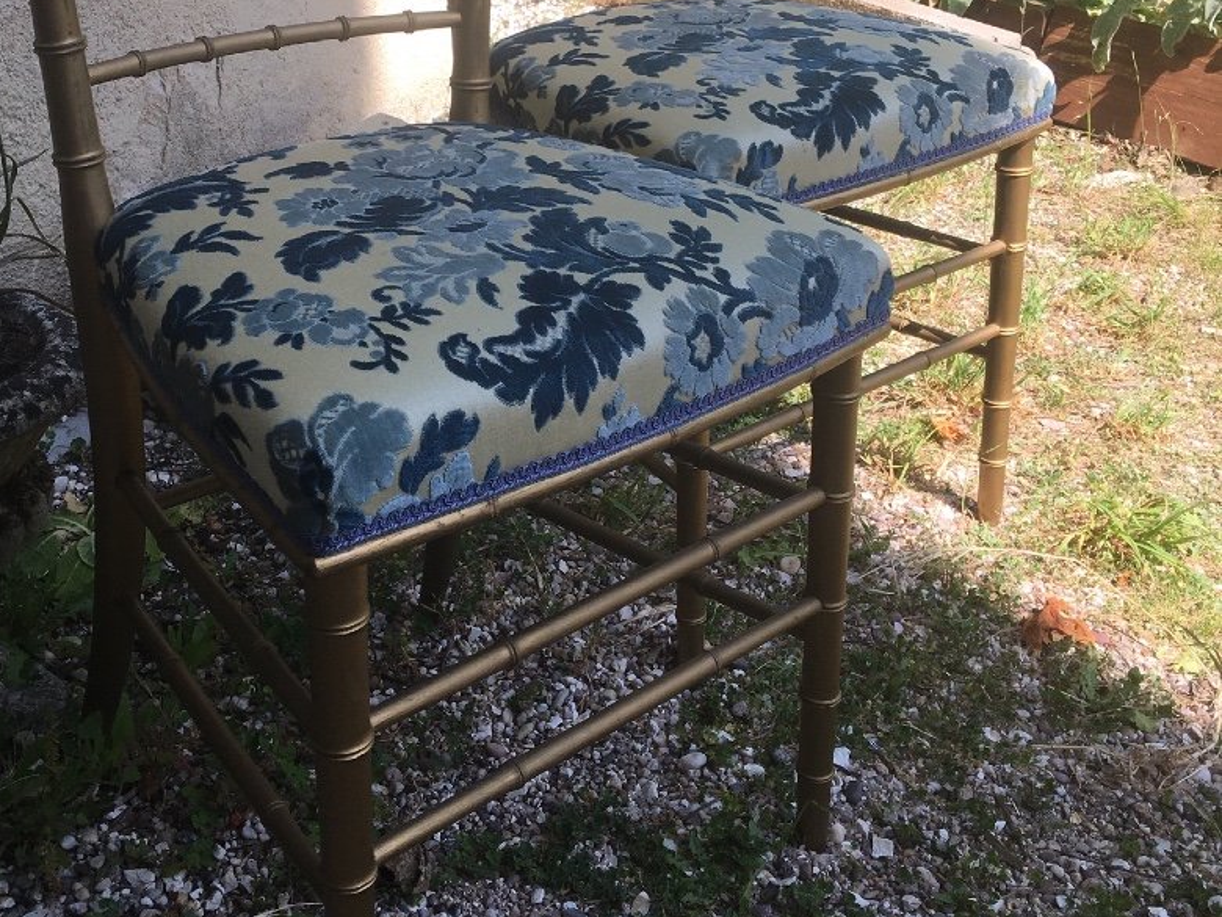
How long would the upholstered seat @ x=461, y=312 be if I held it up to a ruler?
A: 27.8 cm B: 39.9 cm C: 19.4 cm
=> B: 39.9 cm
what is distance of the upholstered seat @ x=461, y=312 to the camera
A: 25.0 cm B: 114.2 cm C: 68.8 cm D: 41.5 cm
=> B: 114.2 cm
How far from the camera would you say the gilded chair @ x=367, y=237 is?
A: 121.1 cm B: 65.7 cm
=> A: 121.1 cm
